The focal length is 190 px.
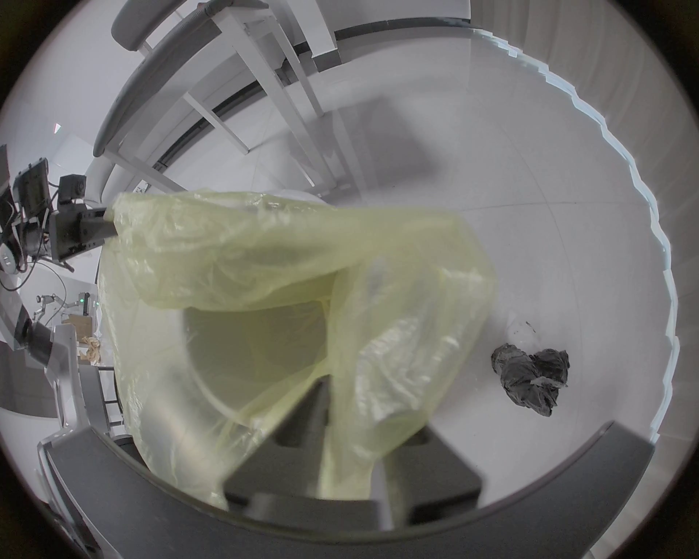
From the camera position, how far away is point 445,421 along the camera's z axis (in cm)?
27.7

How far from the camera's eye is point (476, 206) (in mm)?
337

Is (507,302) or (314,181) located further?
(314,181)

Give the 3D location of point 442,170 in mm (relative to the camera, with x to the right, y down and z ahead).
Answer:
(217, -256, 375)

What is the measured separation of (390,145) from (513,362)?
1.772 ft

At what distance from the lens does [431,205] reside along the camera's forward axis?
0.367 meters

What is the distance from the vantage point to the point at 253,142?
63.2cm

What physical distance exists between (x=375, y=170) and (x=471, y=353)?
1.489 ft

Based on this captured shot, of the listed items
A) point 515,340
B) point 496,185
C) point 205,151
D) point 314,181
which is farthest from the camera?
point 205,151

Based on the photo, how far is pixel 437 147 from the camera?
0.390 m

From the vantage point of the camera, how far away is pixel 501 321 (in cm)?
28.5

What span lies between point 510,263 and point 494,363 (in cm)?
19.0

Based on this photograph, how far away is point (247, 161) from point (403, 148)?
58.4cm

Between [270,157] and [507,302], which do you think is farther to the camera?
[270,157]

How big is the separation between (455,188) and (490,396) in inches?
16.91

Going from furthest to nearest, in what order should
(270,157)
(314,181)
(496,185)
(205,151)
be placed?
(205,151) > (270,157) > (314,181) > (496,185)

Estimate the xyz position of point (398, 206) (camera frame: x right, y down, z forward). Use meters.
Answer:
(0.106, -0.160, 0.387)

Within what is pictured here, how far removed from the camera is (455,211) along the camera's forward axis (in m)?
0.348

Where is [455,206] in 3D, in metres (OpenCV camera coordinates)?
(0.225, -0.155, 0.350)

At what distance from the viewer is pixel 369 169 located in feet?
1.411

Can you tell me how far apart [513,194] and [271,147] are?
766mm

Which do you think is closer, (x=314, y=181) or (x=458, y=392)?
(x=458, y=392)

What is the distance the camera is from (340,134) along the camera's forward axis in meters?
0.491
